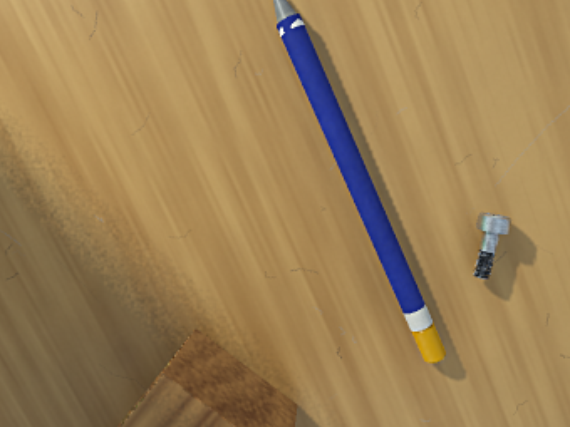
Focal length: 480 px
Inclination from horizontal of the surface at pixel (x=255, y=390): 90 degrees
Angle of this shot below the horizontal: 81 degrees
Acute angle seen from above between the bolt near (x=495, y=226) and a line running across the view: 82 degrees
